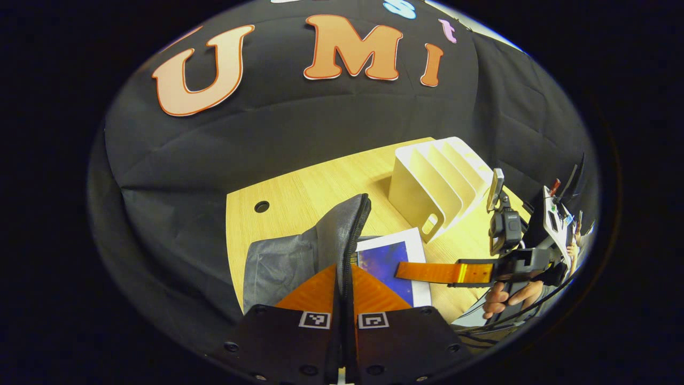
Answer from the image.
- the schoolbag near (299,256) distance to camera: 40 cm
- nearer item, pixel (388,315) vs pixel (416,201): pixel (388,315)
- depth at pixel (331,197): 59 cm
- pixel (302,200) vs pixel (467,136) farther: pixel (467,136)
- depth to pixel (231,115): 38 cm
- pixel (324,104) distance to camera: 51 cm
